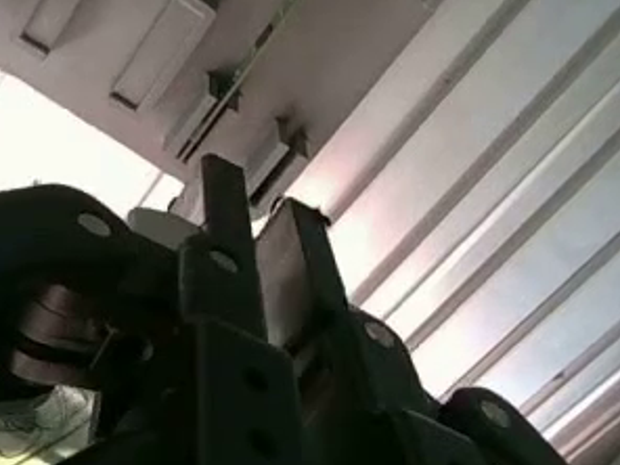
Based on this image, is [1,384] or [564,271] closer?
[1,384]

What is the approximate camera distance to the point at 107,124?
35.6cm

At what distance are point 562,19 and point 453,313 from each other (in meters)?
0.148

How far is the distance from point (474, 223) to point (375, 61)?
96 mm

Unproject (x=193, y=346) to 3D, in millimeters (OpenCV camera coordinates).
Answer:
(-14, 13, 96)

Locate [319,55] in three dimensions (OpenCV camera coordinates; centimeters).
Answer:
(0.3, -7.3, 35.0)

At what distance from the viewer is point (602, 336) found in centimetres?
44.0

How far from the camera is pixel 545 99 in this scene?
376 millimetres

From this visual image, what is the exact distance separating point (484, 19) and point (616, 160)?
92mm

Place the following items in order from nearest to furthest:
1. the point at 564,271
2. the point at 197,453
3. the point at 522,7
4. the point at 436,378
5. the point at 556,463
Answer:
the point at 197,453
the point at 556,463
the point at 522,7
the point at 564,271
the point at 436,378

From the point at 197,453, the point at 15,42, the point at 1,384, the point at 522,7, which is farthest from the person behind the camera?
the point at 522,7

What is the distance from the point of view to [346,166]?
383mm

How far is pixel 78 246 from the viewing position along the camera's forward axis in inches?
4.19

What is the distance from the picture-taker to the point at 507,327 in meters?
0.434

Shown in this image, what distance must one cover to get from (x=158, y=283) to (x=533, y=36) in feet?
0.937

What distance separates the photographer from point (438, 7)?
1.156 ft

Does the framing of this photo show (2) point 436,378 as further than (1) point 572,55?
Yes

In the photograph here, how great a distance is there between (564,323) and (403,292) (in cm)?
8.4

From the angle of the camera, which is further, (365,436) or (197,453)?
(365,436)

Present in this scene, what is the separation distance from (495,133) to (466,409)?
27.2 centimetres

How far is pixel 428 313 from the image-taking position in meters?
0.426

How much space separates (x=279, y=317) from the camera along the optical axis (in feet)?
0.456

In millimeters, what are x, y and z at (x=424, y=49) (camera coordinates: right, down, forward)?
(46, -76, 360)
